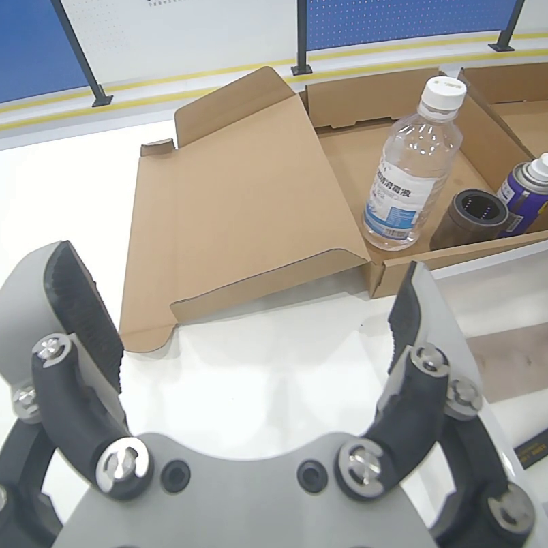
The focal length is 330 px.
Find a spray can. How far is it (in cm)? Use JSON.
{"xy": [533, 183], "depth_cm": 28.8}
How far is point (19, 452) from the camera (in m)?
0.076
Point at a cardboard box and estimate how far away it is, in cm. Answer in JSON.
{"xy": [254, 208], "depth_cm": 38.6}
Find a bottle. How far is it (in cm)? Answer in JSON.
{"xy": [421, 148], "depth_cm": 27.4}
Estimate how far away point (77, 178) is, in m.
0.529
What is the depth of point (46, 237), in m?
0.458
